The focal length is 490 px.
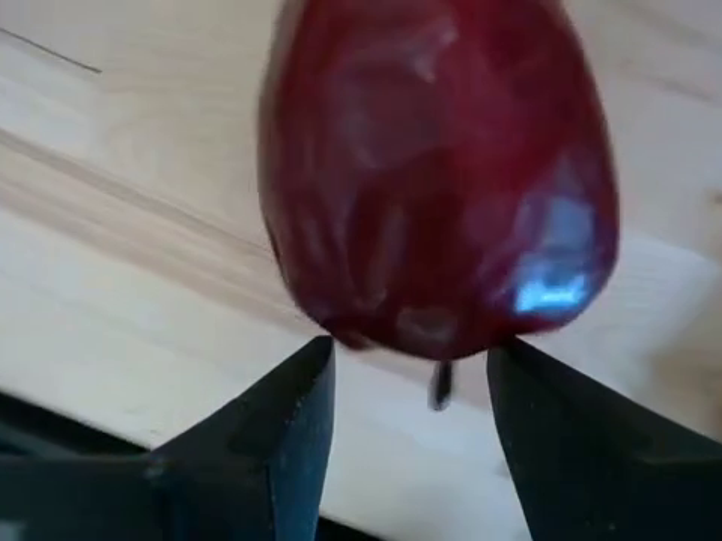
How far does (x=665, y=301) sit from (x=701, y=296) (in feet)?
0.033

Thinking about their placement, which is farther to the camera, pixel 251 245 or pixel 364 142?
pixel 251 245

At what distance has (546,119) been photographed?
0.299 feet

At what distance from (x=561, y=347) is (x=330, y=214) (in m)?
0.104

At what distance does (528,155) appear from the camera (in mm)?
89

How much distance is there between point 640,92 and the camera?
0.129 metres

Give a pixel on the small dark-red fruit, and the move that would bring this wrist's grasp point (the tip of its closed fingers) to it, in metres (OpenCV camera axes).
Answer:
(441, 179), offset (0.003, -0.035, -0.022)

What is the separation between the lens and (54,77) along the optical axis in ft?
0.486

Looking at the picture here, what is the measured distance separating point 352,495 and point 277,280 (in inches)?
3.70

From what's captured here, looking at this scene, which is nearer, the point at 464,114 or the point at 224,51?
the point at 464,114

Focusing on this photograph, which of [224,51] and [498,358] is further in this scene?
[224,51]

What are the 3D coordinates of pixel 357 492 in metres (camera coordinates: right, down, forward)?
(-0.001, 0.088, 0.193)

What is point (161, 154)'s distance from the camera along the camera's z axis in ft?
0.502

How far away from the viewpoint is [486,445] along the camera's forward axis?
178 millimetres

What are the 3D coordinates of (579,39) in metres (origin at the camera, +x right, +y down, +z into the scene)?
(0.057, -0.060, 0.126)

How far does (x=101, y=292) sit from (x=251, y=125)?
0.271 ft

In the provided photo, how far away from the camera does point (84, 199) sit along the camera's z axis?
0.529ft

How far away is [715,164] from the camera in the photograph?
13.3 cm
